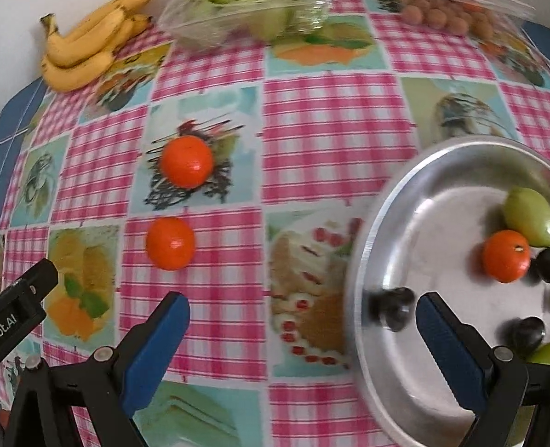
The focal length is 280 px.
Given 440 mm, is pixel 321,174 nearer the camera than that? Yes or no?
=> Yes.
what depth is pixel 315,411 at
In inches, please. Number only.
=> 6.0
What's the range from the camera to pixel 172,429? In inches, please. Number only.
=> 6.4
